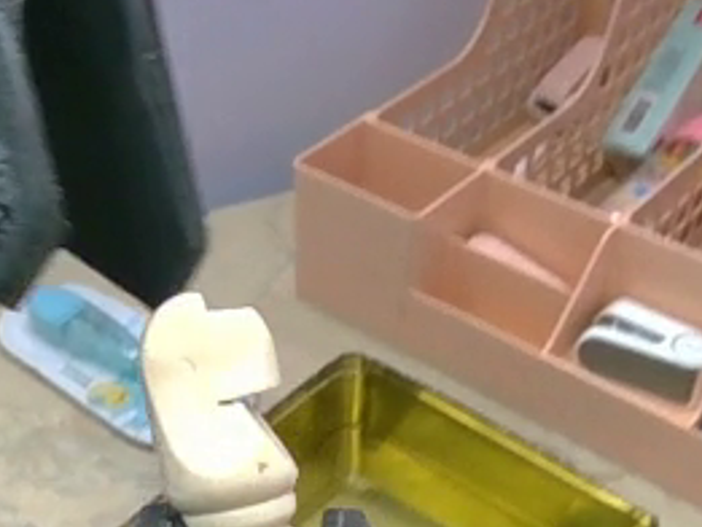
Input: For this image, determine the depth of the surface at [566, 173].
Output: Roughly 730 mm from the viewpoint.
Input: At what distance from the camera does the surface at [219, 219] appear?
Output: I'd say 752 mm.
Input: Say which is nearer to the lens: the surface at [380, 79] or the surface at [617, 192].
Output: Going with the surface at [617, 192].
